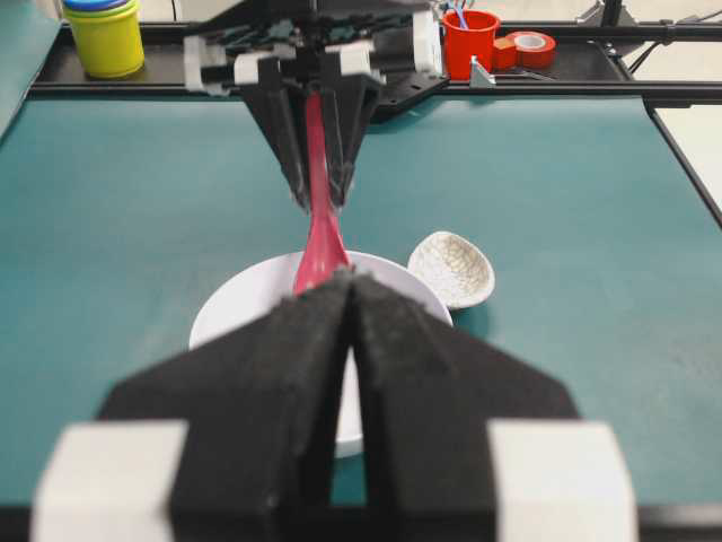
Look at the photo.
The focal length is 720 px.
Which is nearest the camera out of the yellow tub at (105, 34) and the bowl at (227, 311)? Should be the bowl.
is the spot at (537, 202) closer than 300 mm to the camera nope
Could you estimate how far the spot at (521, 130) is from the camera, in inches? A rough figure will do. It's about 29 in away.
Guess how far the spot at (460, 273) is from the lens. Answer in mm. Roughly 542 mm from the viewpoint.
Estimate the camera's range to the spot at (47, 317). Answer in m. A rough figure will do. 0.53 m from the camera.
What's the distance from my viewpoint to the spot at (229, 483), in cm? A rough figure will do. Close to 6 cm.
